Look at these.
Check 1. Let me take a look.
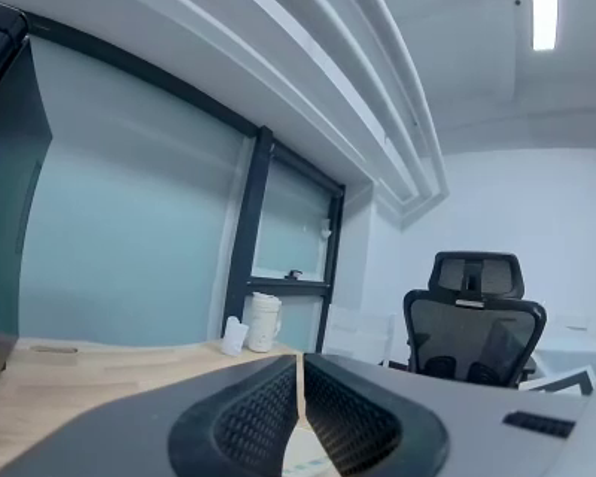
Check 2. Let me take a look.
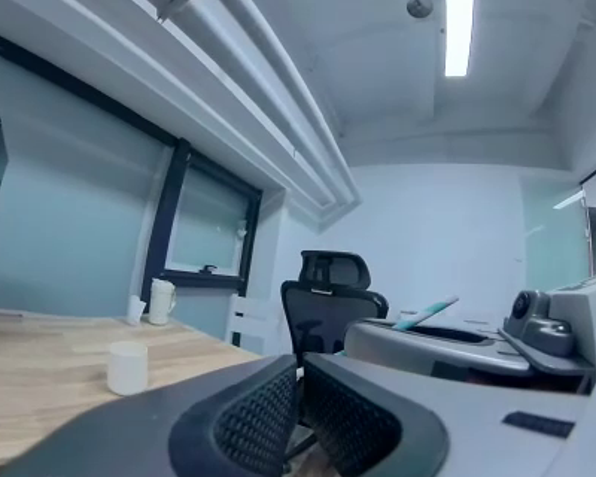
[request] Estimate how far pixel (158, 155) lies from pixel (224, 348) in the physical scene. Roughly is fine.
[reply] They're about 1.23 metres apart.
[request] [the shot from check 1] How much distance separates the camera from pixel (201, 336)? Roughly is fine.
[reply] Estimated at 1.04 metres.
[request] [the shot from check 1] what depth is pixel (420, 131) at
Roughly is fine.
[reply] Approximately 1.30 metres.
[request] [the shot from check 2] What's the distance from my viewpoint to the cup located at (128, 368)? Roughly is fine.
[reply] Around 0.34 metres.
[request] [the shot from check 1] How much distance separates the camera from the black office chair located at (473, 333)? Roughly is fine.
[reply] Roughly 0.63 metres from the viewpoint.
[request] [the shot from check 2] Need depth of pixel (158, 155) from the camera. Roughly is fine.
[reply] Close to 1.25 metres.
